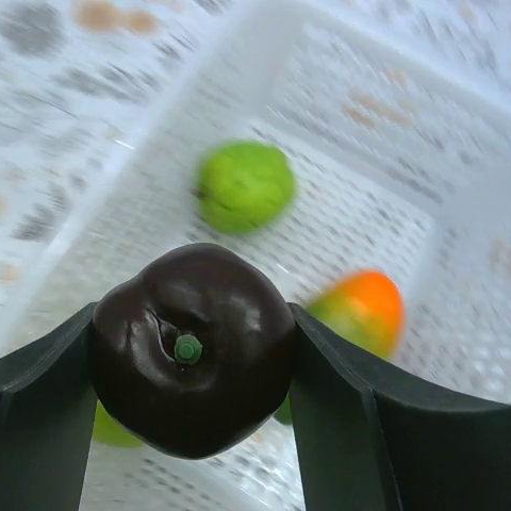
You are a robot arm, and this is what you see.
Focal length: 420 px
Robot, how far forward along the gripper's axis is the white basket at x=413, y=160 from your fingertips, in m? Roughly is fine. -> 0.20 m
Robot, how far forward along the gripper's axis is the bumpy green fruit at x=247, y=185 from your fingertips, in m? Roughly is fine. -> 0.13 m
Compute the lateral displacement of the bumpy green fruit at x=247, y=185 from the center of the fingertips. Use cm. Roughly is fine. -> right by 3 cm
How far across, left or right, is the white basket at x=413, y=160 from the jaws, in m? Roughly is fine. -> right by 0.17 m
